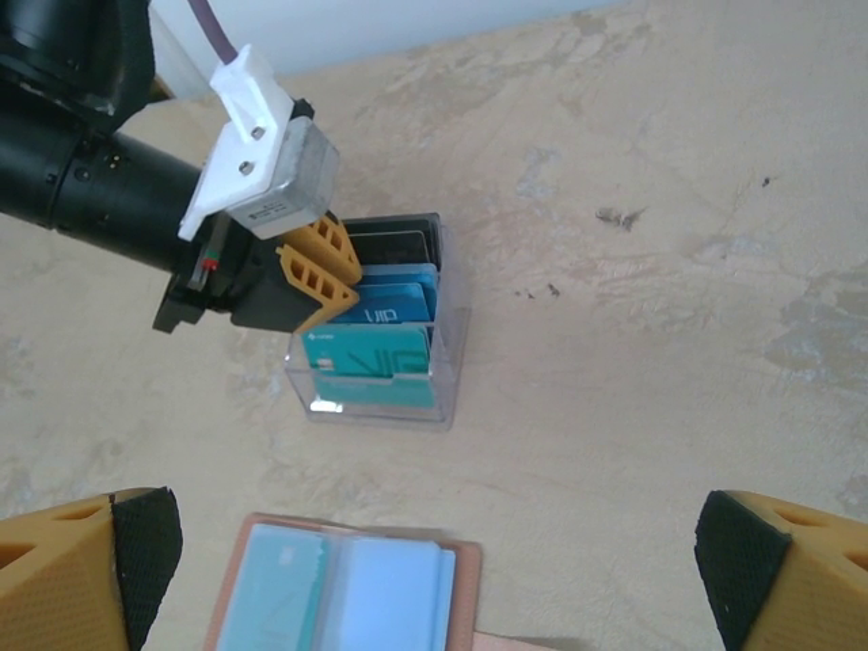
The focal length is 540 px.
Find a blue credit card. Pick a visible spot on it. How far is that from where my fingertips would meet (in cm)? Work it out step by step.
Where the fingertips would meet: pixel (434, 514), depth ≈ 9.4 cm
Blue credit card: pixel (399, 301), depth ≈ 34.1 cm
Forward = object depth − fingertip depth = 34.1 − 9.4 = 24.7 cm
Right of the fingertips ≈ -2.1 cm
Down from the fingertips ≈ -4.7 cm
Distance = √(forward² + right² + down²) = √(24.7² + (-2.1)² + (-4.7)²) = 25.2 cm
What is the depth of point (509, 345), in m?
0.36
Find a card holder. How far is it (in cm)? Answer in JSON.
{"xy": [402, 399], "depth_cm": 34.9}
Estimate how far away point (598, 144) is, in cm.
42.8
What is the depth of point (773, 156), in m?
0.37
